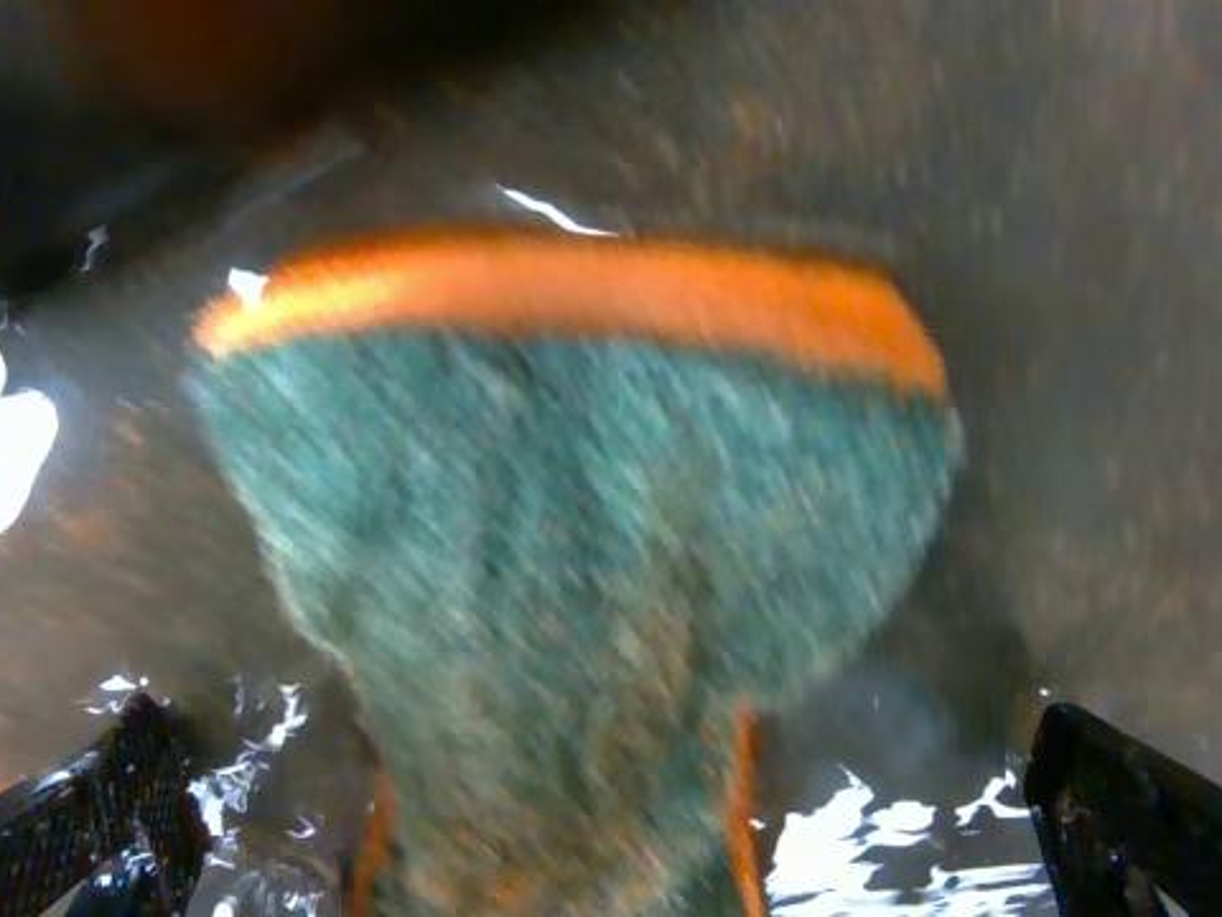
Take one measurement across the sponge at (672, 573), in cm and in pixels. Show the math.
True size ≈ 7.0 cm
Edge pixels: (272, 570), (910, 576)
Size in the image = sqrt((910 - 272)^2 + (576 - 570)^2) = 638 px
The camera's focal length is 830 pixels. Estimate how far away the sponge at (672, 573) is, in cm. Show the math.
Distance = focal length * true size / size in the image = 830 * 7.0 / 638 = 9.1 cm
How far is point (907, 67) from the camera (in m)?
0.07
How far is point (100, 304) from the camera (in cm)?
7.8
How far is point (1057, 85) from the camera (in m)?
0.08
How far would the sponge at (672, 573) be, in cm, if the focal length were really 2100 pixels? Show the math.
Distance = focal length * true size / size in the image = 2100 * 7.0 / 638 = 23.0 cm
